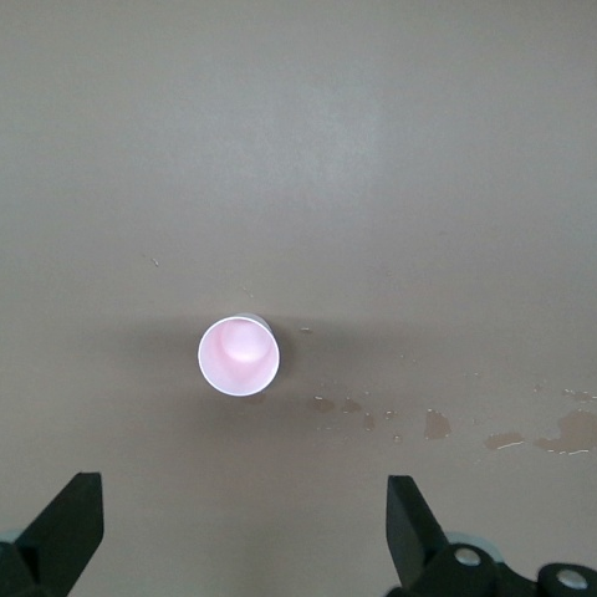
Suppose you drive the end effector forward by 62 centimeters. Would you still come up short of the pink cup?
Nope
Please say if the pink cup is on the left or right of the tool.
left
